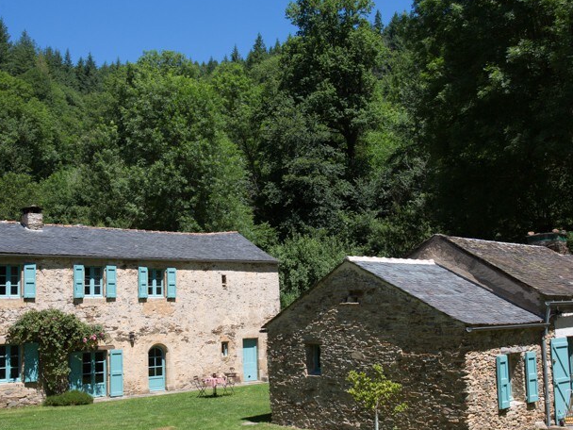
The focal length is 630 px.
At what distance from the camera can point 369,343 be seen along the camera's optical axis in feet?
46.5

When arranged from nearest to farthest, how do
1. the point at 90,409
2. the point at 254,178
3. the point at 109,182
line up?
the point at 90,409 < the point at 109,182 < the point at 254,178

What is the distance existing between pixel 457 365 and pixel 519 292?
378cm

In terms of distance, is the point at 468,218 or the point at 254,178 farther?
the point at 254,178

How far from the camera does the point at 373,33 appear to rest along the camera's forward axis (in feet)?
152

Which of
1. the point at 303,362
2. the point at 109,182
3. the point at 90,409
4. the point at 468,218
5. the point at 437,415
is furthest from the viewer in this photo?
the point at 109,182

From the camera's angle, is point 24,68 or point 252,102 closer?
point 252,102

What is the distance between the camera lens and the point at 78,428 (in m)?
16.3

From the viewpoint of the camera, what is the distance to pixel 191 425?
54.4 ft

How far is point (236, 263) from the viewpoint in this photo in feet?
87.1

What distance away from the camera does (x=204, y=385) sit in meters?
22.9

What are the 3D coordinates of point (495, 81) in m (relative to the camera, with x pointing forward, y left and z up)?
(23.74, -7.59, 4.85)

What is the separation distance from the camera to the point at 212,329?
25608 mm

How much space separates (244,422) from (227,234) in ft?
43.5

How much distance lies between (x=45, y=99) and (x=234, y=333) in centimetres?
4938

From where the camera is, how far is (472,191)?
2693 cm

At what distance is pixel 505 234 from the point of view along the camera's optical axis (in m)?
29.1

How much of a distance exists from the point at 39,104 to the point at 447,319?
51950mm

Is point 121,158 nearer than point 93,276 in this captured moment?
No

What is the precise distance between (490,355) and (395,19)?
873 inches

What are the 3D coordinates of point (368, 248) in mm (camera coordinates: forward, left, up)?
(37343, -4812, -1990)

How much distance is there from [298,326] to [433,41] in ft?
55.6

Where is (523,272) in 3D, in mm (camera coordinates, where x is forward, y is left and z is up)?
(16395, -6012, -1490)
